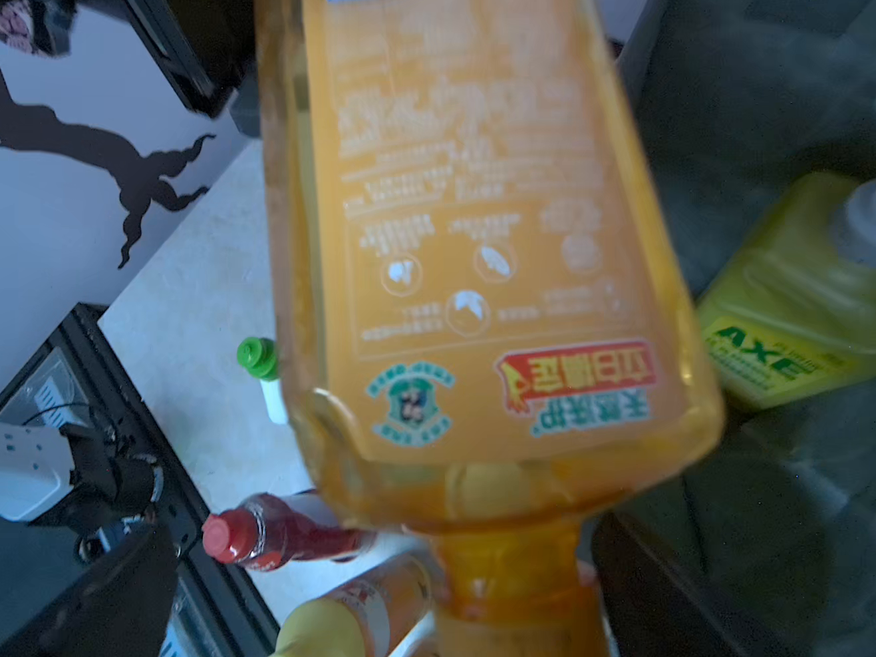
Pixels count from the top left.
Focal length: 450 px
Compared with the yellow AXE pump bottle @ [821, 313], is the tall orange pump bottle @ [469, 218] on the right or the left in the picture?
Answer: left
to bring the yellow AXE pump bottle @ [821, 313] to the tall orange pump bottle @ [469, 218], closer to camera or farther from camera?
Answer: closer
